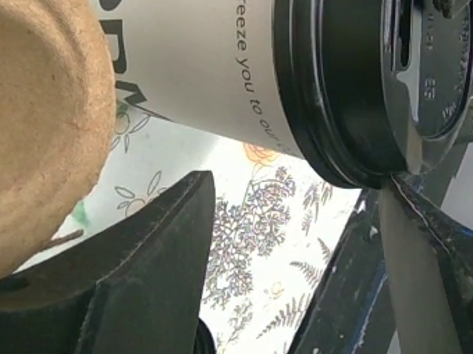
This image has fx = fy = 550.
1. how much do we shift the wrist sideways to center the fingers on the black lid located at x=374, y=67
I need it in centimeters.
1.7 centimeters to the right or so.
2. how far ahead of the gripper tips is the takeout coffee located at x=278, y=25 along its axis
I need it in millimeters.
Close to 11 millimeters.
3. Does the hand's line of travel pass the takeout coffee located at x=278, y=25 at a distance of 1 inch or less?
no
